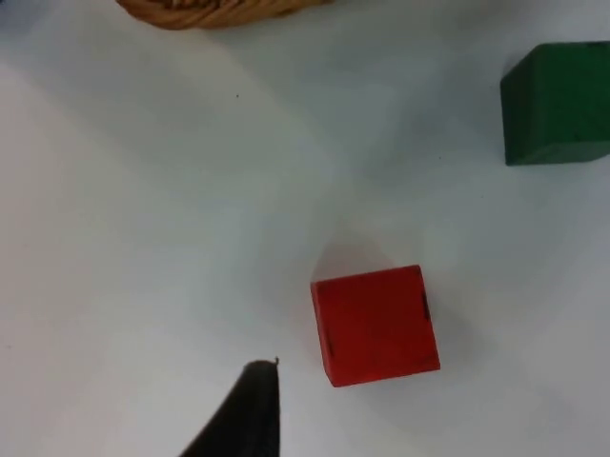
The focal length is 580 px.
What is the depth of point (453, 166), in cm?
31.9
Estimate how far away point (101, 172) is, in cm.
31.0
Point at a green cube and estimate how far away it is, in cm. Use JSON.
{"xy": [556, 94], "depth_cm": 27.3}
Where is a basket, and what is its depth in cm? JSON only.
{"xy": [172, 14], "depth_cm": 25.2}
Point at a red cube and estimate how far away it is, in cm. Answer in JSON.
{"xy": [376, 332], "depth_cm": 26.2}
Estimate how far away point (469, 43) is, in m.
0.33
